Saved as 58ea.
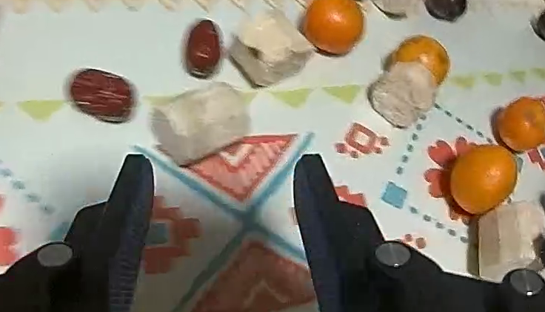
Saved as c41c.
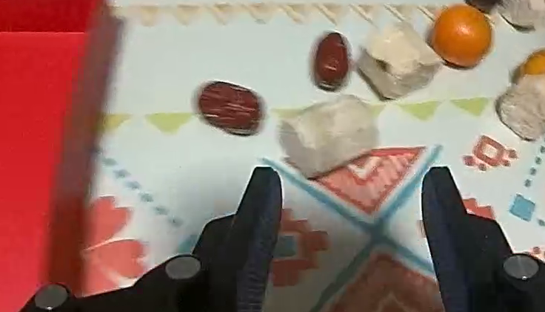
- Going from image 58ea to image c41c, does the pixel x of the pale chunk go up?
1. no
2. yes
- 2.
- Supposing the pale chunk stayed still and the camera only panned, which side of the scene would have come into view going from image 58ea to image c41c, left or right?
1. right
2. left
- 2.
